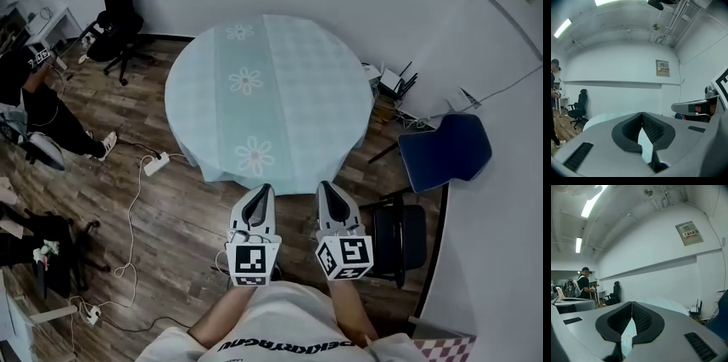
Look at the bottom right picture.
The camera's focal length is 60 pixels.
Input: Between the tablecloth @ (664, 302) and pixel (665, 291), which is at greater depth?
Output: pixel (665, 291)
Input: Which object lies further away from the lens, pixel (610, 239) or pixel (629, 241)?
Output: pixel (610, 239)
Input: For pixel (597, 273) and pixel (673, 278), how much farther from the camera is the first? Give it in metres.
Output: 2.18
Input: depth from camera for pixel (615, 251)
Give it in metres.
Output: 2.19
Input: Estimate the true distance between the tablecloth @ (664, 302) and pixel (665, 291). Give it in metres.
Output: 0.56
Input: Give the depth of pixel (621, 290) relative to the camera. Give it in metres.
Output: 2.20
